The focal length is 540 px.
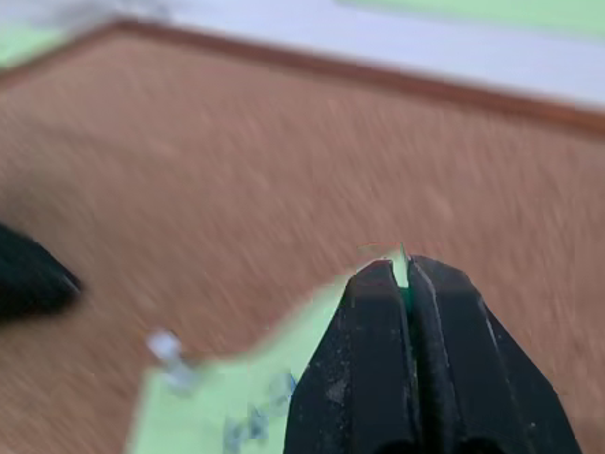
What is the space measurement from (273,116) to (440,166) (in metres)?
0.083

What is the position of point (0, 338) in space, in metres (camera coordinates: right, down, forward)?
(-0.089, 0.033, 0.165)

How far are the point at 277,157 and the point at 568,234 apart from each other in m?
0.113

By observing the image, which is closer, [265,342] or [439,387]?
[439,387]

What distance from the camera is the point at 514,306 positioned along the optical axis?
142 millimetres

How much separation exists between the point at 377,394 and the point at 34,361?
12.7 cm

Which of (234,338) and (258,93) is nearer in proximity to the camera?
(234,338)

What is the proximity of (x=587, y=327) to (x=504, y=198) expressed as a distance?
56mm

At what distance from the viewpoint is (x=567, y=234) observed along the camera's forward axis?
0.159m

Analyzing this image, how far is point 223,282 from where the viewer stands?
0.549 feet

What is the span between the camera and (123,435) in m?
0.133

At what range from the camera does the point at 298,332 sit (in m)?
0.148

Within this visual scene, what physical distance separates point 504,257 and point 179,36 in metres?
0.259

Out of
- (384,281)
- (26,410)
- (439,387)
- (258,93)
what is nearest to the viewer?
(439,387)

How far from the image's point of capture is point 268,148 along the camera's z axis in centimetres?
22.3

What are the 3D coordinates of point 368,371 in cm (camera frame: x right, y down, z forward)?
(0.8, 1.8, 6.6)

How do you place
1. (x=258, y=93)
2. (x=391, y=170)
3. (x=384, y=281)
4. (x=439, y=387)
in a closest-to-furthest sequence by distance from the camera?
(x=439, y=387), (x=384, y=281), (x=391, y=170), (x=258, y=93)

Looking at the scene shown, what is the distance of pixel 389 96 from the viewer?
0.788 feet

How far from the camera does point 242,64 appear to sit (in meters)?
0.291

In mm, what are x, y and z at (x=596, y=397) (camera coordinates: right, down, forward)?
(68, 40, 118)

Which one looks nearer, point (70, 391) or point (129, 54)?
point (70, 391)

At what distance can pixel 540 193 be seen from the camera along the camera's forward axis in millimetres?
175

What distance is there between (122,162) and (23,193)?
0.040 meters
